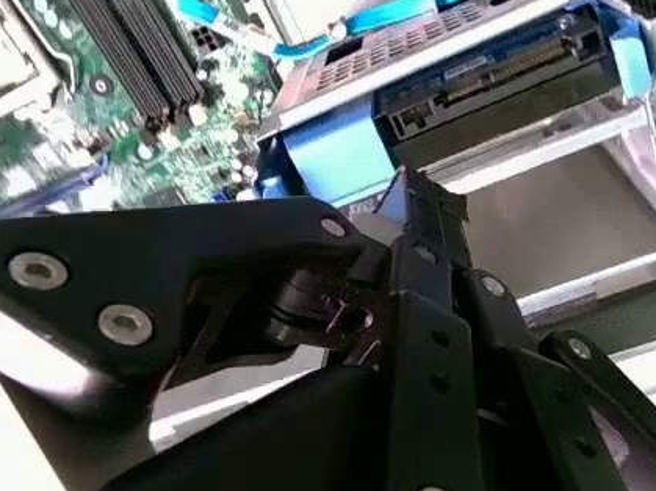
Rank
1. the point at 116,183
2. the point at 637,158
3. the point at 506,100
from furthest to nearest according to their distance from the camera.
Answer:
the point at 116,183
the point at 637,158
the point at 506,100

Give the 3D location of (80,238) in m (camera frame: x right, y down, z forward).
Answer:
(-0.032, -0.001, 0.082)

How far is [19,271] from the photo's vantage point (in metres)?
0.073

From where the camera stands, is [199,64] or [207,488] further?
[199,64]

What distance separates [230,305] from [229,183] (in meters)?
0.246

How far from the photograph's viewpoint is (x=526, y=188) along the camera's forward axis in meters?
0.291

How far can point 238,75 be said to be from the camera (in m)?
0.314

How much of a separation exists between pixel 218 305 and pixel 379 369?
2.9cm

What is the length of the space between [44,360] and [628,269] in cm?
16.7

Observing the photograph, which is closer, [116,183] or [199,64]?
[199,64]

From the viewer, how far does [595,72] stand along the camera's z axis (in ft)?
0.549

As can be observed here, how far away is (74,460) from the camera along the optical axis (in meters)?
0.069

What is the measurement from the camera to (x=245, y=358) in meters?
0.110

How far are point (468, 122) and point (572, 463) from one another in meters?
0.118

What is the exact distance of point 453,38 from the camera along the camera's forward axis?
172 mm

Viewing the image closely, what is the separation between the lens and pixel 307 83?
8.49 inches

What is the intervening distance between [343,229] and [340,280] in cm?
1.1

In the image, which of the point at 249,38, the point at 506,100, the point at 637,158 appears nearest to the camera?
the point at 506,100

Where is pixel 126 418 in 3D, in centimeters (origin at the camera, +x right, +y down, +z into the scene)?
(-2.3, 2.0, 7.3)

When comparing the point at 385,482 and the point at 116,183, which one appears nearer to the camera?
the point at 385,482

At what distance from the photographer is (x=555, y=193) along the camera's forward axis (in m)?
0.271

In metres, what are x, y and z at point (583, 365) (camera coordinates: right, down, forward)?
(0.048, 0.022, 0.113)
